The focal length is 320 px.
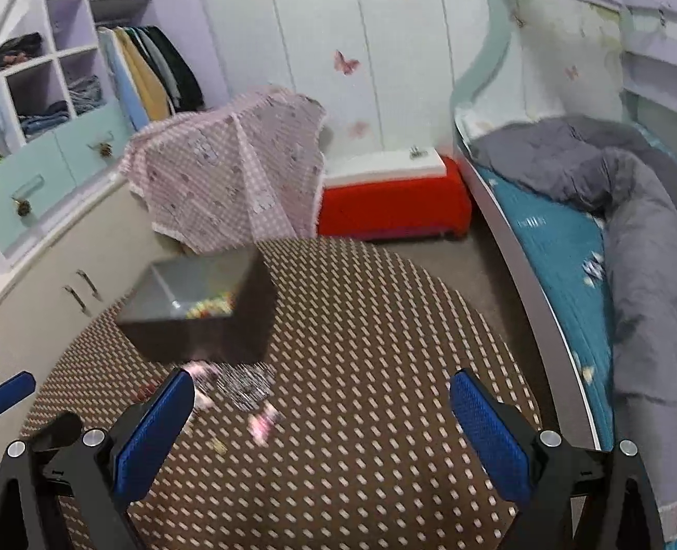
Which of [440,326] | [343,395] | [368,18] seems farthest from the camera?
[368,18]

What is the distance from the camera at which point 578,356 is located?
1.621 ft

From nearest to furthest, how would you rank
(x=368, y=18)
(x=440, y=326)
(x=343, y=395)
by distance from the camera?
1. (x=343, y=395)
2. (x=440, y=326)
3. (x=368, y=18)

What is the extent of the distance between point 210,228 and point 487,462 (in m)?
1.16

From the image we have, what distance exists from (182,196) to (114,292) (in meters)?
0.42

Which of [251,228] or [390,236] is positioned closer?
[251,228]

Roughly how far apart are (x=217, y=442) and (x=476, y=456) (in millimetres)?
193

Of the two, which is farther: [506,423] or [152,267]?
[152,267]

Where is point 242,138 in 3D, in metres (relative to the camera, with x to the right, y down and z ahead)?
(-0.287, -0.416, 0.884)

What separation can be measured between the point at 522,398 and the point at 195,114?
1463 mm

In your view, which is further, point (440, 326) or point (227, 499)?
point (440, 326)

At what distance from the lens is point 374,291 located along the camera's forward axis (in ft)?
1.05

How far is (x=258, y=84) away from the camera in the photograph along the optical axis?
1.41 meters

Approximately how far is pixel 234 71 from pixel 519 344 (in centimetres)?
177.7

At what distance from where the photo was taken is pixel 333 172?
146.9cm

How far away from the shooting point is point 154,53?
1.02 m

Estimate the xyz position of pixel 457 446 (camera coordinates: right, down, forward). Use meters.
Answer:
(0.083, 0.116, 0.187)

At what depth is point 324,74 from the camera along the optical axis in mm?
1367

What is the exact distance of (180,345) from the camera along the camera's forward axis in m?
0.27

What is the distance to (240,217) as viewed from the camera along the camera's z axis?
1.04 meters

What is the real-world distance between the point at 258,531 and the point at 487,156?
4.378ft

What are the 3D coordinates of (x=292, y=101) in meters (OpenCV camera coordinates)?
(-0.186, -0.740, 1.219)

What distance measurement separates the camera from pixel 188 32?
1141mm
